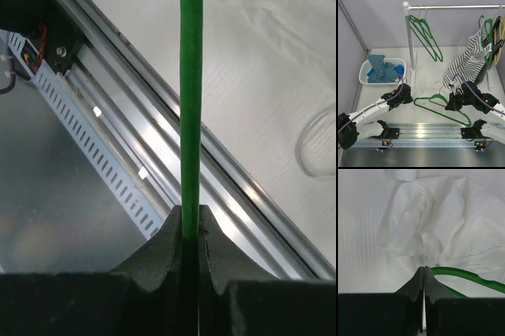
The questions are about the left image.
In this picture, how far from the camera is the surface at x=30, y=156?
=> Depth: 53.0 cm.
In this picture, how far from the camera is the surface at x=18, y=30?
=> Depth: 44.3 cm.
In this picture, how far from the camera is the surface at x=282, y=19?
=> Depth: 26.8 cm.
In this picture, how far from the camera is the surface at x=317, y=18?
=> Depth: 25.1 cm.
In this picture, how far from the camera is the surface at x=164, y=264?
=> Depth: 8.1 cm.
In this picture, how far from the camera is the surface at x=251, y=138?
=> Depth: 30.0 cm.
